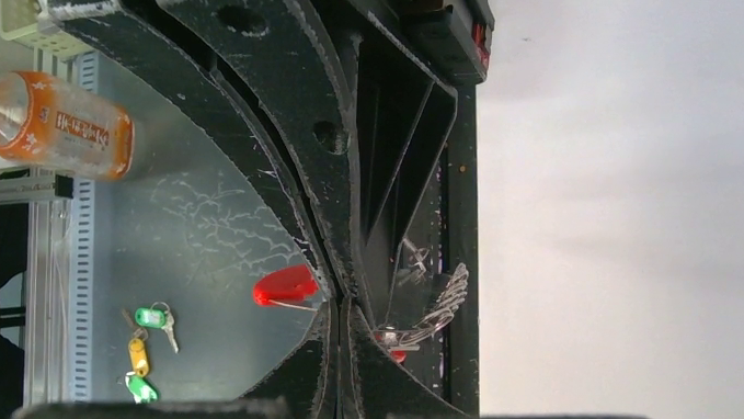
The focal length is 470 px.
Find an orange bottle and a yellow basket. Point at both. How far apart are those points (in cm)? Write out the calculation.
Orange bottle: pixel (52, 127), depth ≈ 49.6 cm
Yellow basket: pixel (52, 41), depth ≈ 60.3 cm
Gap in the image plane ≈ 15.7 cm
Depth gap = 60.3 - 49.6 = 10.7 cm
Distance = sqrt(gap in the image plane^2 + depth gap^2) = sqrt(15.7^2 + 10.7^2) = 19.0 cm
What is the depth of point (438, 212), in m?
0.48
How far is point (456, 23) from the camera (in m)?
0.10
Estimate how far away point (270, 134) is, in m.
0.10
